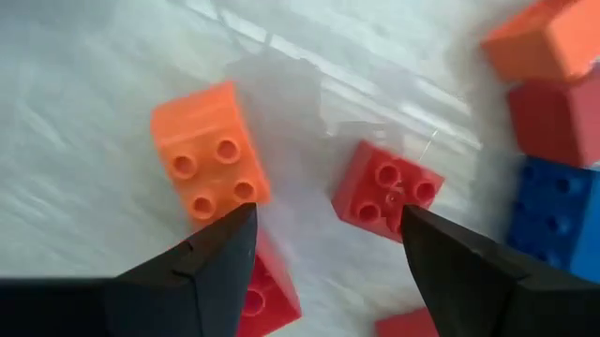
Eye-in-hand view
Input: Give me the depth of the orange block at pixel (207, 153).
a: 10.8cm
b: 5.9cm
Output: a
Input: To center the gripper on the red block at pixel (386, 183), go left or right?
a: left
b: right
Output: b
Input: Is the gripper's aim off the orange block at pixel (207, 153) by no more than 2.2cm?
a: Yes
b: No
Output: b
